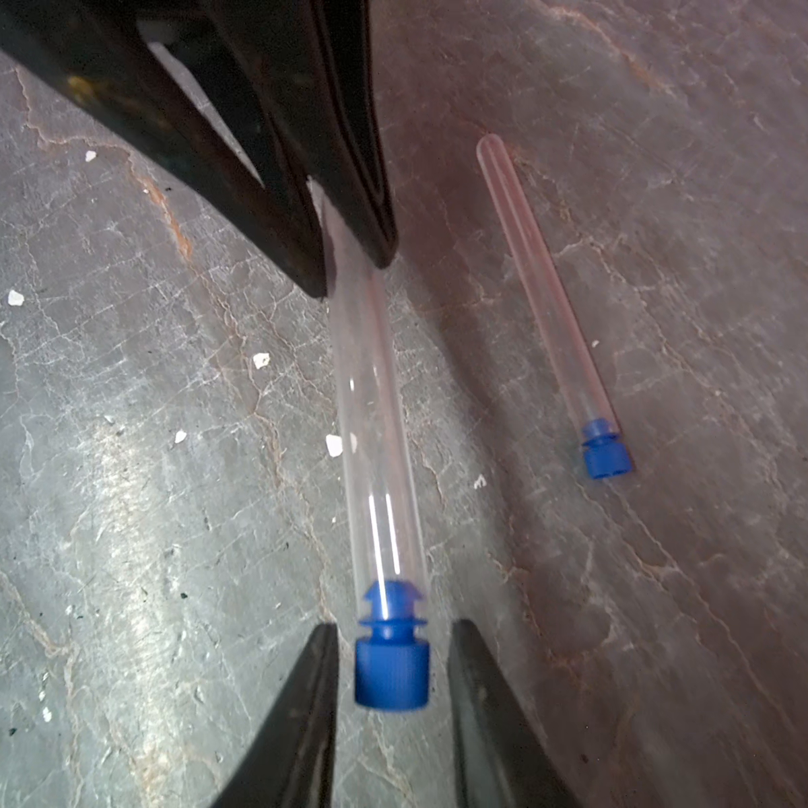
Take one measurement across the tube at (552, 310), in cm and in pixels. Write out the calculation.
True size ≈ 16.7 cm
Edges: (489, 134), (612, 475)
Size in pixels = √((612 − 489)² + (475 − 134)²) = 363 px
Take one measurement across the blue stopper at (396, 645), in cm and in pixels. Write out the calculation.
True size ≈ 1.5 cm
Edges: (355, 645), (429, 645)
Size in pixels = 429 − 355 = 74 px
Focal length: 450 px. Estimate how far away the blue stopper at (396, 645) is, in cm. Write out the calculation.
Distance = focal length × true size / size in pixels = 450 × 1.5 / 74 = 9.1 cm
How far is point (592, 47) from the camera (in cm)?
26.4
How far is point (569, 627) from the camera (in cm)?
16.5
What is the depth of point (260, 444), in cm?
18.5
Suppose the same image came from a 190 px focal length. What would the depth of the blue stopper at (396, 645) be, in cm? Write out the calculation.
Distance = focal length × true size / size in pixels = 190 × 1.5 / 74 = 3.9 cm
